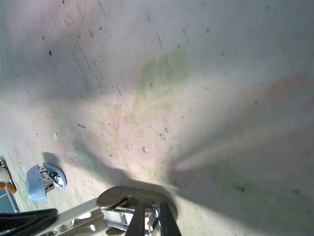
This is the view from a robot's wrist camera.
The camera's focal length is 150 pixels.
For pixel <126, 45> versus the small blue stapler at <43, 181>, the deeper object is the small blue stapler at <43, 181>.
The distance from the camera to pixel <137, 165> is 0.116 metres.
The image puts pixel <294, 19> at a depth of 0.056 metres.
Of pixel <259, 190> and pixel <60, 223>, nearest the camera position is pixel <259, 190>.
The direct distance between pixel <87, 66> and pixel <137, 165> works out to 0.085 metres.
